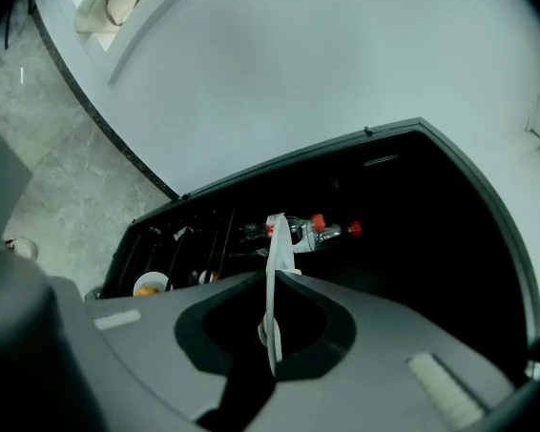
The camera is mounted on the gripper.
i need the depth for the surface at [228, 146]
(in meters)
0.489m
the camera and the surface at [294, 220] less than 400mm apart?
Yes
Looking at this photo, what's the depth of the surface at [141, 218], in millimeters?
451mm
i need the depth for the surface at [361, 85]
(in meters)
0.273m
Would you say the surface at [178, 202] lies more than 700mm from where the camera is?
No
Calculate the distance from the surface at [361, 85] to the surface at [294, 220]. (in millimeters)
436mm
